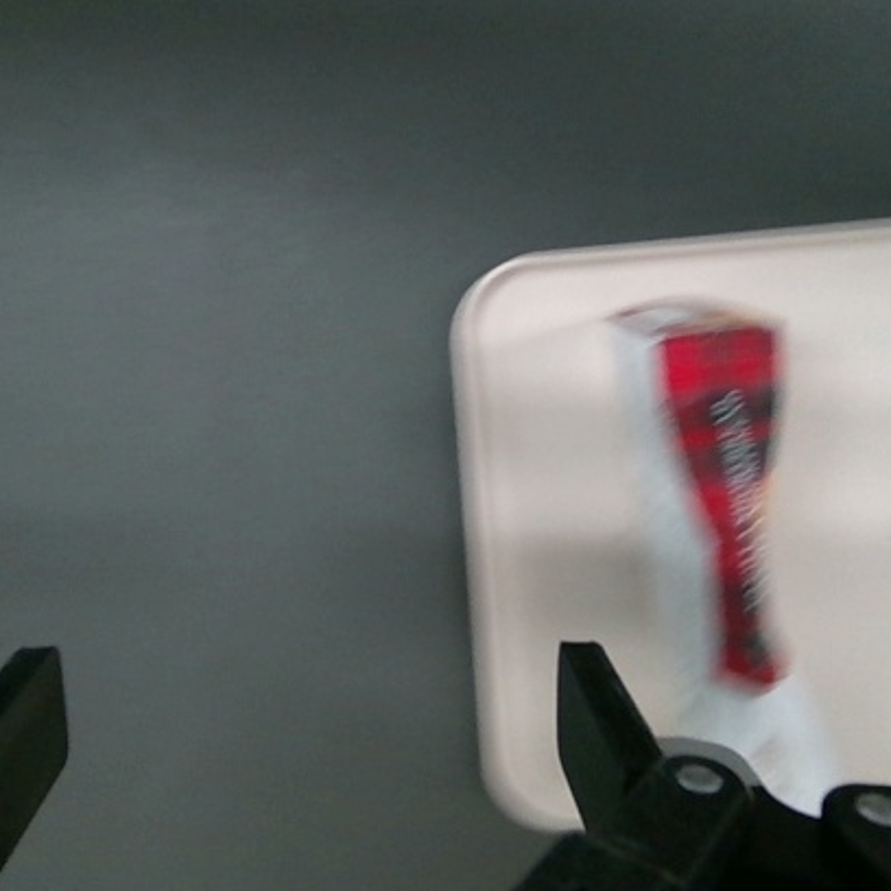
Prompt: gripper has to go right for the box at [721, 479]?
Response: Yes

